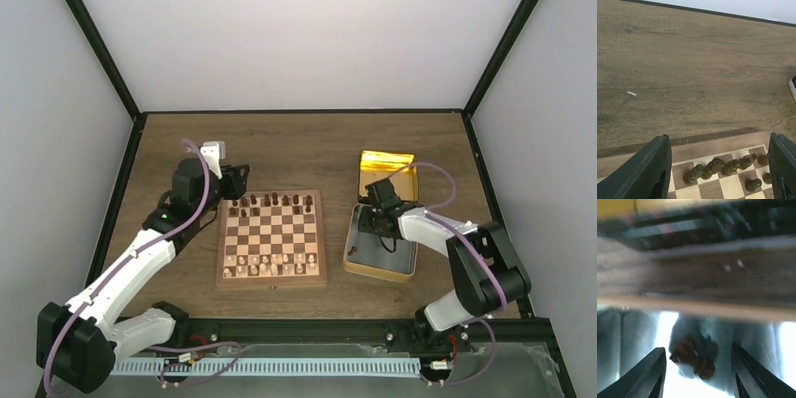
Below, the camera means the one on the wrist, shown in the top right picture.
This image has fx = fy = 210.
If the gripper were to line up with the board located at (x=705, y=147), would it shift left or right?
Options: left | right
left
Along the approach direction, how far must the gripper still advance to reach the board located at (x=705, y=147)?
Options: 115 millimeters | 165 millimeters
165 millimeters
